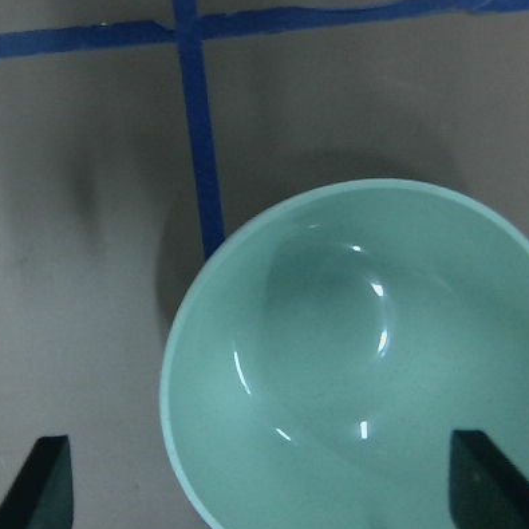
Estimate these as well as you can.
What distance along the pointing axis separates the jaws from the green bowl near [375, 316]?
About 0.098 metres.

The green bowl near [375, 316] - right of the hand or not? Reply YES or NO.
YES

